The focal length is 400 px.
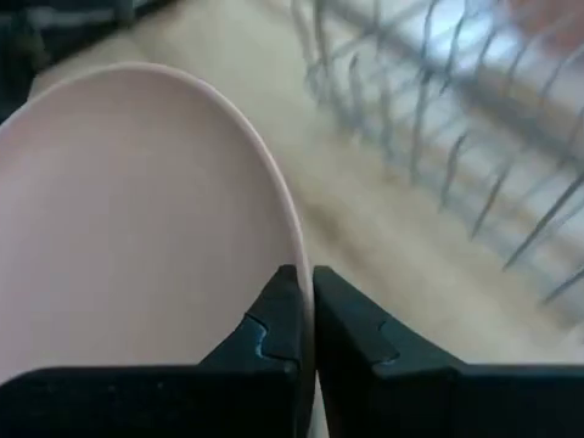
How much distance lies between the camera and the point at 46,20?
0.222 metres

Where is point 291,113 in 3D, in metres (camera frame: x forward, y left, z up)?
(0.374, 0.001, 0.099)

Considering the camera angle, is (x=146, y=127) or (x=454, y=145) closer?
(x=146, y=127)

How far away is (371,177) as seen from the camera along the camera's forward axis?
1.065ft

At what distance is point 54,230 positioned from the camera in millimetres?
155

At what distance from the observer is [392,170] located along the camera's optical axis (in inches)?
12.79

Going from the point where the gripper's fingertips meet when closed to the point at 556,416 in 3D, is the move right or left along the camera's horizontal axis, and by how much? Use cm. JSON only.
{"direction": "right", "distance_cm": 1.8}

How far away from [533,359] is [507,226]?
91 millimetres

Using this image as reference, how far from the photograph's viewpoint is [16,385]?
0.035 meters

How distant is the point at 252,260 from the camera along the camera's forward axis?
0.122 metres

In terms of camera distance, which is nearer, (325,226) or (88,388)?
(88,388)

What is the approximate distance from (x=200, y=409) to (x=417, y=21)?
0.472 meters

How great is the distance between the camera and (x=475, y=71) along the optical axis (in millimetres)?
370

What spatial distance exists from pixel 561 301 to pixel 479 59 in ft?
0.780

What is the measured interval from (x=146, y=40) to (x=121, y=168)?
0.393 meters

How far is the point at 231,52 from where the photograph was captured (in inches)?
17.11

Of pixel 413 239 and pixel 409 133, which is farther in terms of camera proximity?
pixel 409 133

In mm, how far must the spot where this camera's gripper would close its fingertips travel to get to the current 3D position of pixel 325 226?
198

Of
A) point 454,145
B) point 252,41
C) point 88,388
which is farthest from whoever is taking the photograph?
point 252,41

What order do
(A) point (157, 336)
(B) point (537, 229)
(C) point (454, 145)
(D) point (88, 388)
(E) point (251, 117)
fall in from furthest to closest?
(E) point (251, 117)
(C) point (454, 145)
(B) point (537, 229)
(A) point (157, 336)
(D) point (88, 388)

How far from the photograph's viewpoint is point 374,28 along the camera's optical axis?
421 millimetres

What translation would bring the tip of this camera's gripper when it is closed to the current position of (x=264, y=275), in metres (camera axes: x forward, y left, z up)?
(0.009, 0.016, 0.001)

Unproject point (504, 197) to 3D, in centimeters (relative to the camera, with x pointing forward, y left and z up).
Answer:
(29.7, -15.8, 1.6)

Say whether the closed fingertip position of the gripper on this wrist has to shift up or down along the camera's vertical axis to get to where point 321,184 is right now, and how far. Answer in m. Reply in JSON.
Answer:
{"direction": "up", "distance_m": 0.046}

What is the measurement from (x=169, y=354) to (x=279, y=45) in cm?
38.1

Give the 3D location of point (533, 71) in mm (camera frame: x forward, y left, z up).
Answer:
(359, -218, 133)

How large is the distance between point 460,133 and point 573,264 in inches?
5.16
